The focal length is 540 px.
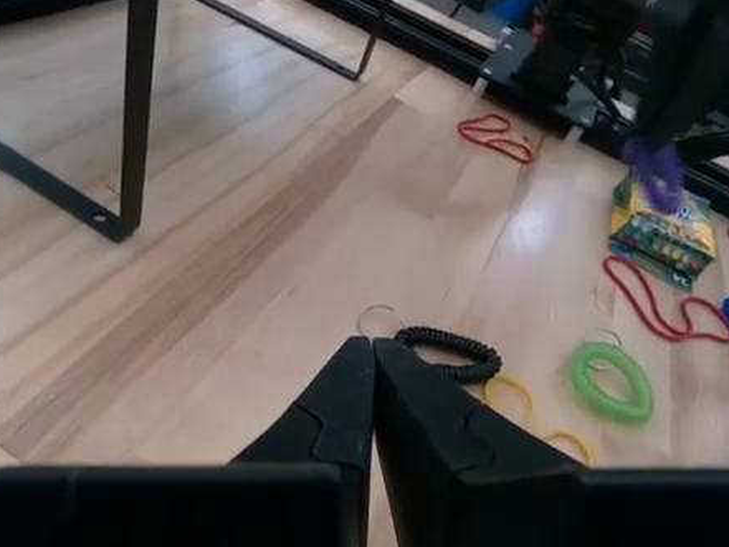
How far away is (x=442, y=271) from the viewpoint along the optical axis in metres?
0.344

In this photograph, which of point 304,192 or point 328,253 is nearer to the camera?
point 328,253

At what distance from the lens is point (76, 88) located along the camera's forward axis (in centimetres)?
34.9

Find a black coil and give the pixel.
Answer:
[455, 346]

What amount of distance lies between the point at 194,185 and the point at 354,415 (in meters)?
0.280

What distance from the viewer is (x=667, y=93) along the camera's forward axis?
32.3 centimetres

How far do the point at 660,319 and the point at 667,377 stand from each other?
0.056 metres

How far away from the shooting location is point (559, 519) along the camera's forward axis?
0.123ft

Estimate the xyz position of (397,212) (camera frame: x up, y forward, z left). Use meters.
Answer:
(0.042, 0.373, -0.022)

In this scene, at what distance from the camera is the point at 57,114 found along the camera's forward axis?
0.324 metres

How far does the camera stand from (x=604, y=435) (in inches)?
11.58

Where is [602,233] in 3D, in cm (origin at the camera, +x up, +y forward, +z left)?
(3.2, 44.8, -19.2)

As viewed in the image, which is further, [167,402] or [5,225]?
[5,225]

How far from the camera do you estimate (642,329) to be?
0.373m

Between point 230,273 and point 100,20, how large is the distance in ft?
0.957

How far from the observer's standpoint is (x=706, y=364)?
1.216 ft

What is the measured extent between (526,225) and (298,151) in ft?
0.596

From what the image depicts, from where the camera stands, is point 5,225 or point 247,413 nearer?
point 247,413
